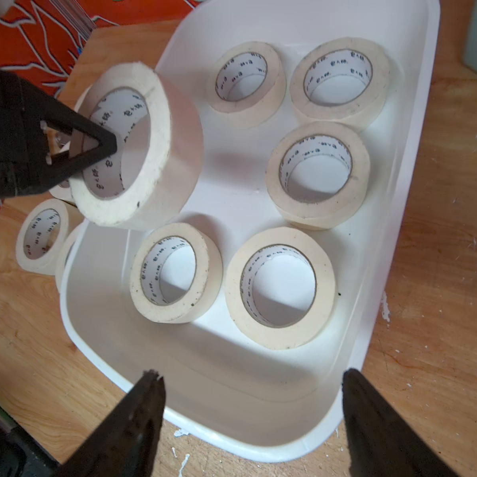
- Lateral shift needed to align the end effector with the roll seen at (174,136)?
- Left 5.6 centimetres
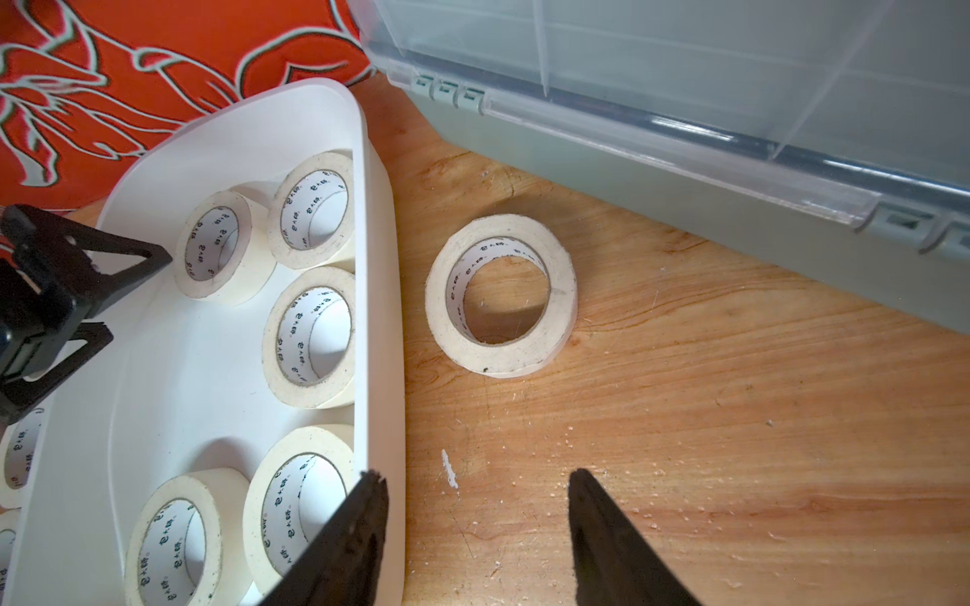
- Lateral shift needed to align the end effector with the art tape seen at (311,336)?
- Left 16.5 centimetres
